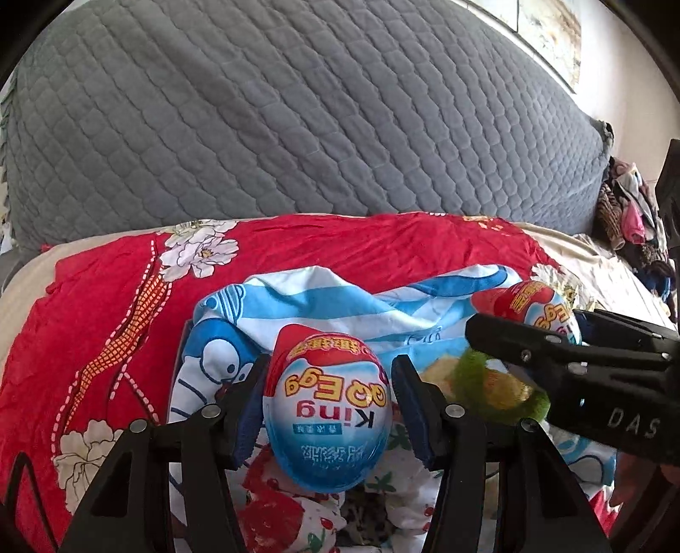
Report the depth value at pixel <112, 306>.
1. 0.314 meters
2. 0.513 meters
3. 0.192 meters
3
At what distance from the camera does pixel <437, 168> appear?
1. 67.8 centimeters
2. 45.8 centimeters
2
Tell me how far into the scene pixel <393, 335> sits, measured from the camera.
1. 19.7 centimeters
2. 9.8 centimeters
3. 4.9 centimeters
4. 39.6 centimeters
1
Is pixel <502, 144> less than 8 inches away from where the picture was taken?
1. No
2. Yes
1
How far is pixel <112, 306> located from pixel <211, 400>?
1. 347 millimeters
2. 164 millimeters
2
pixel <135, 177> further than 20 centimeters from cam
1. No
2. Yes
2
